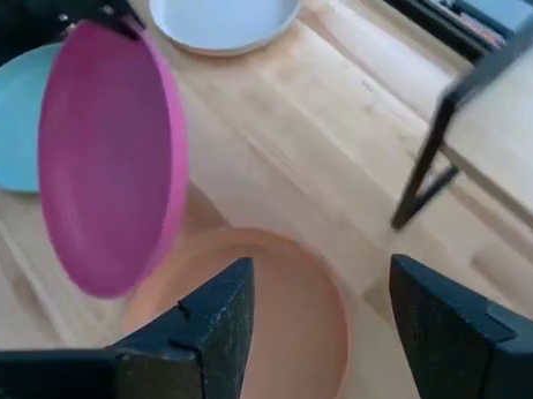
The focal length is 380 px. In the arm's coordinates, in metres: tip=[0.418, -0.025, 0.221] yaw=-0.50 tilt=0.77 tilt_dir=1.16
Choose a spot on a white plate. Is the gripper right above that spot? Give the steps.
White plate: at (220, 28)
Going straight down, the gripper lands at: (324, 334)
Offset right in the image ~ -0.112 m
Offset up in the image ~ 0.353 m
Image right, in the arm's axes = (cos(yaw), sin(yaw)) = (cos(-0.50), sin(-0.50)) = (0.878, -0.479)
Image up, in the arm's axes = (-sin(yaw), cos(yaw)) = (0.479, 0.878)
Move = offset right * image right + offset up * image up = -0.112 * (0.878, -0.479) + 0.353 * (0.479, 0.878) = (0.071, 0.364) m
Goal = tip + move = (0.418, -0.025) + (0.071, 0.364) = (0.489, 0.339) m
Length of the move = sqrt(0.071**2 + 0.364**2) = 0.371 m
Lined up (within 0.02 m)? 0.371 >= 0.02, so no
